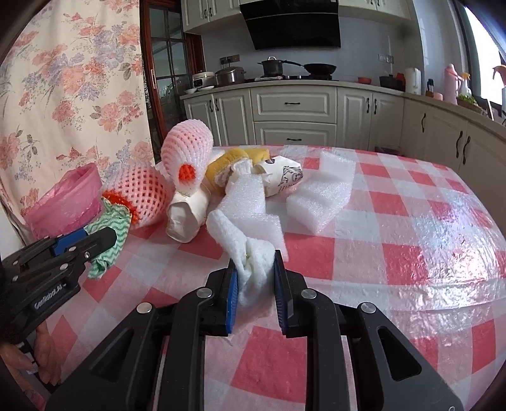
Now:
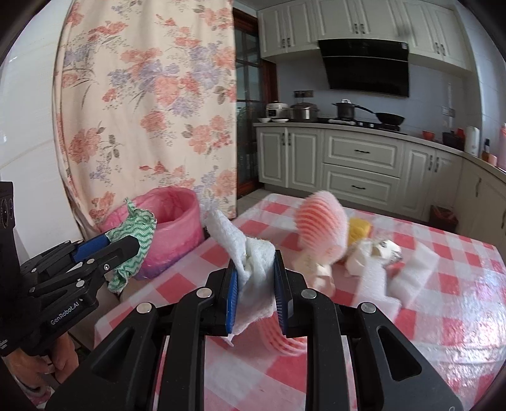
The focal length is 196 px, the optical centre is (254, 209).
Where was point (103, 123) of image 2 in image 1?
[21, 125]
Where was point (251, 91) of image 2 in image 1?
[176, 66]
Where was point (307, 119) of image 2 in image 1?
[232, 81]
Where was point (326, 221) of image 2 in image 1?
[176, 142]
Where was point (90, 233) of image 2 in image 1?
[25, 232]
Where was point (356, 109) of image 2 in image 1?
[284, 64]
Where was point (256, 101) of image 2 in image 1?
[182, 74]
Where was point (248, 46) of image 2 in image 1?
[171, 23]
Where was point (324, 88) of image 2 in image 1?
[250, 50]
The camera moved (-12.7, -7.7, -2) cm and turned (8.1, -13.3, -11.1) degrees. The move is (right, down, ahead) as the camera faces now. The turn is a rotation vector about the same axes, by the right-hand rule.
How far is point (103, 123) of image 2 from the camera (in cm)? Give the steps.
Match in image 1: (21, 125)
Lens distortion: too large to triangulate
Estimated depth ≈ 38.7 cm
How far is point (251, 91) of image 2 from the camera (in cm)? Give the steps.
Match in image 1: (176, 66)
Lens distortion: too large to triangulate
Estimated depth ≈ 206.6 cm
